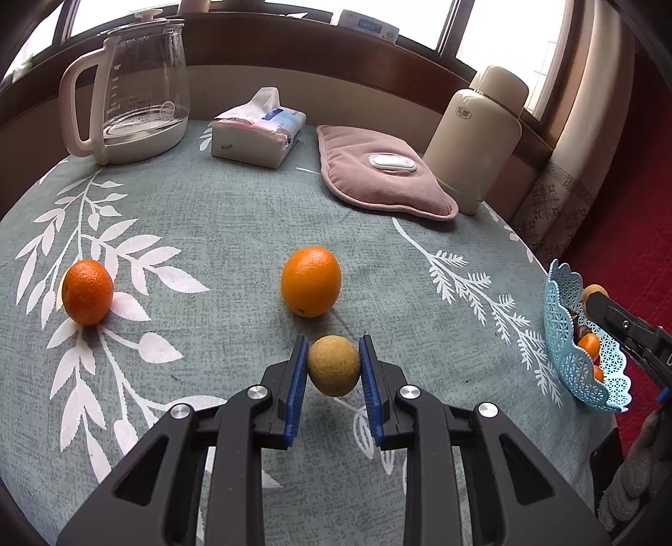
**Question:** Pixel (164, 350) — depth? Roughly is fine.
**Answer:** 12 centimeters

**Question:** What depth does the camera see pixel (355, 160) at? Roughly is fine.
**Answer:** 28 centimeters

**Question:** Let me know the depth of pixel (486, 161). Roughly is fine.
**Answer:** 30 centimeters

